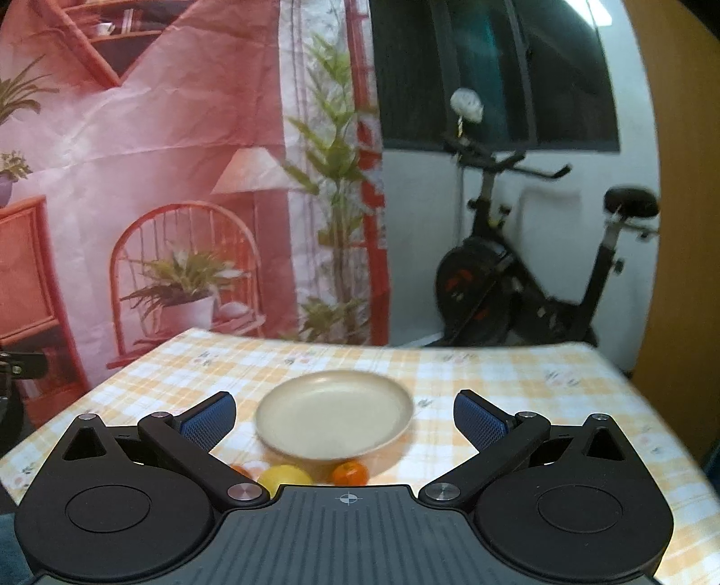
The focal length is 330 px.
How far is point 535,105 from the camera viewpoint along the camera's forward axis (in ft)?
4.023

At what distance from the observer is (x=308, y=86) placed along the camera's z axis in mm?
846

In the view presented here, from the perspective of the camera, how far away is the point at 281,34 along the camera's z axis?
73.3 cm

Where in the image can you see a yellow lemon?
(283, 479)

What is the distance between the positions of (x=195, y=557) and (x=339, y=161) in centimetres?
107.9

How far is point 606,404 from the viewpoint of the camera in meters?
0.353

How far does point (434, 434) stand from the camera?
372 millimetres

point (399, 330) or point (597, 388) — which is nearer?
point (597, 388)

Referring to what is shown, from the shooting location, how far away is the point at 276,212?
2.944 feet

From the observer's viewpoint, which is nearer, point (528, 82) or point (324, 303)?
point (324, 303)

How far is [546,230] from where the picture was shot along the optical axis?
1281mm

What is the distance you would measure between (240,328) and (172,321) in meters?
0.198

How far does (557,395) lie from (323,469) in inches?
13.38

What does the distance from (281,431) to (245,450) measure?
51mm

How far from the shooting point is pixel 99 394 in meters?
0.480

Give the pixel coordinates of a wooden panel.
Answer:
(679, 269)

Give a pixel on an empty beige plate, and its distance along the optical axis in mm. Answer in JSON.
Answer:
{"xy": [335, 413], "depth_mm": 425}

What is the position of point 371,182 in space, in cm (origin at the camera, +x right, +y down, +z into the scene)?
(9.3, -45.0, 108.3)

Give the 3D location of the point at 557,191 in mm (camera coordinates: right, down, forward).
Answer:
(928, -535, 1175)

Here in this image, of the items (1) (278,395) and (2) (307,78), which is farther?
(2) (307,78)
